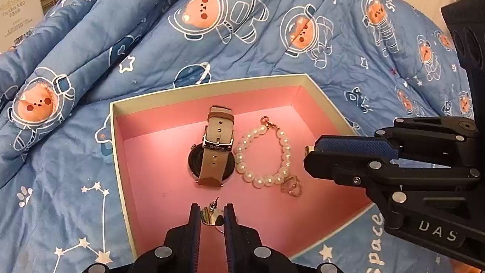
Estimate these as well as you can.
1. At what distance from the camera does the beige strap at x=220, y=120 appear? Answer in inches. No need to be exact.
6 inches.
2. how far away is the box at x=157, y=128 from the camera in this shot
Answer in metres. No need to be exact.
0.20 metres.
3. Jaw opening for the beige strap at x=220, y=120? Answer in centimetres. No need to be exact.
2 centimetres.
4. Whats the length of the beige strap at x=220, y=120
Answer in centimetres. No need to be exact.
6 centimetres.
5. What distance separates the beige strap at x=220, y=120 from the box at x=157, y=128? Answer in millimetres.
80 millimetres.
